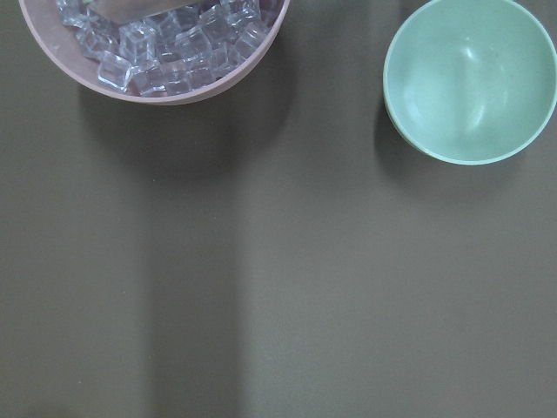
The picture puts the surface at [30, 194] at a depth of 14.8 inches.
Looking through the camera, the surface at [416, 373] is about 14.3 inches away.
Relative to the camera, the surface at [491, 132] sits at a depth of 13.5 inches.
The scene depth at the surface at [89, 229] is 14.7 inches.
The camera's distance to the surface at [306, 15] comes out to 14.5 inches.
From where the picture was taken, the surface at [192, 192] is about 14.6 inches away.
The camera's distance to the surface at [86, 129] comes out to 14.7 inches.
